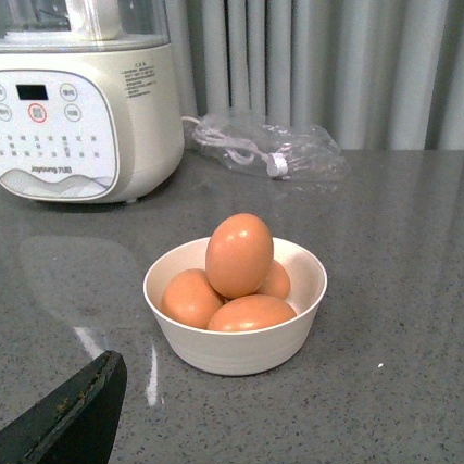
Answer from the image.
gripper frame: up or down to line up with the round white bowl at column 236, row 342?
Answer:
down
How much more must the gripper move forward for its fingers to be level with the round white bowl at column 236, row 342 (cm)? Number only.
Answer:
10.6
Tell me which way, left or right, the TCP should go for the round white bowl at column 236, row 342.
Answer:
left
